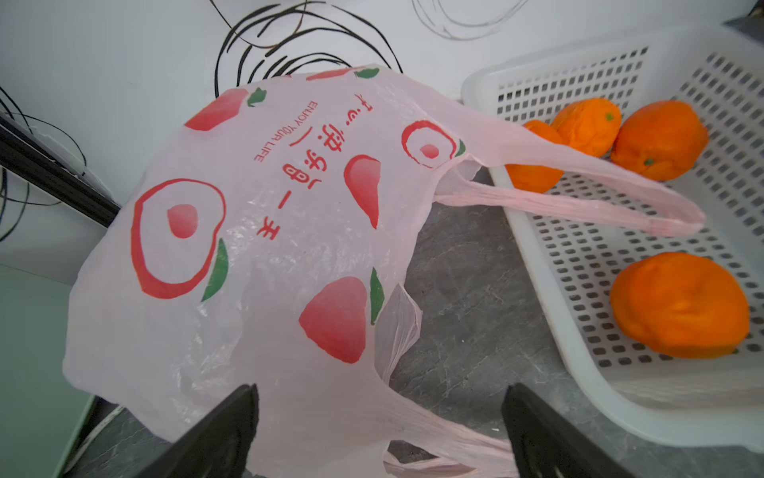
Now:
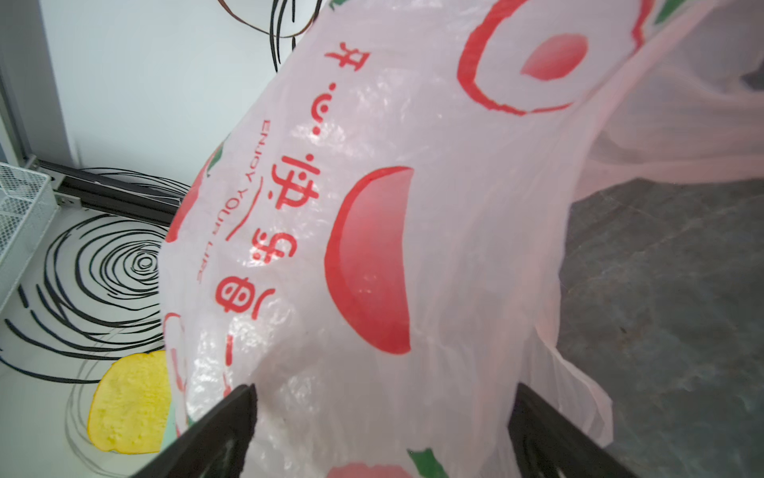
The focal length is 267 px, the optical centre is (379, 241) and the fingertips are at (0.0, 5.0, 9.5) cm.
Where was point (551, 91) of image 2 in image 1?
[428, 160]
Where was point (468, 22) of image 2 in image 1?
[406, 121]
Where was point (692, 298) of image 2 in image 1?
[447, 277]
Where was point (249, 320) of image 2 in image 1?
[306, 188]
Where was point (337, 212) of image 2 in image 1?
[347, 162]
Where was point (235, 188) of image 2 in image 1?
[287, 123]
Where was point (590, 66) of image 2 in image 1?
[438, 159]
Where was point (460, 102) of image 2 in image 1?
[397, 144]
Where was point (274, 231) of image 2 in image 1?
[319, 155]
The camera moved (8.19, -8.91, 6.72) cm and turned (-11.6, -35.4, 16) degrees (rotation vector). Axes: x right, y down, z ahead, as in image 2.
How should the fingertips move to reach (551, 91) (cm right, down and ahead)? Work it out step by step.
Match in image 1: (428, 160)
Lens distortion: small
Without the rotation = (428, 160) rotated by (11.6, 35.4, -16) degrees = (618, 1)
Parallax in y = 1 - 91 = -90 px
Pixels from centre = 1 - 241 = -240 px
Depth = (focal length * move down - pixels from centre * move ahead) / parallax = (267 * (-8.91) - (-240) * 6.72) / (-90) = (-2378.97 - (-1612.8)) / (-90) = -766.17 / (-90) = 8.5 cm
Right of the camera: about 5.5 cm
Down from the camera: about -4.5 cm
From the fingertips = (right, down, depth) - fingertips = (5.5, -4.5, 8.5) - (0.0, 5.0, 9.5) = (5.5, -9.5, -1.0) cm
If I closed now, would that point be between the fingertips? no
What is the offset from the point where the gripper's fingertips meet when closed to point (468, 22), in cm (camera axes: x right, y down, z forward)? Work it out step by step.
Match in image 1: (406, 121)
Lens distortion: small
Without the rotation = (406, 121) rotated by (11.6, 35.4, -16) degrees = (563, -34)
Parallax in x = 563 - 468 = 95 px
Pixels from centre = 563 - 379 = 184 px
Depth = (focal length * move right - pixels from centre * move ahead) / parallax = (267 * 8.19 - 184 * 6.72) / 95 = (2186.73 - 1236.48) / 95 = 950.25 / 95 = 10.0 cm
Right of the camera: about 3.3 cm
Down from the camera: about -7.7 cm
From the fingertips = (right, down, depth) - fingertips = (3.3, -7.7, 10.0) - (0.0, 5.0, 9.5) = (3.3, -12.7, 0.5) cm
If I closed now, would that point be between the fingertips? no
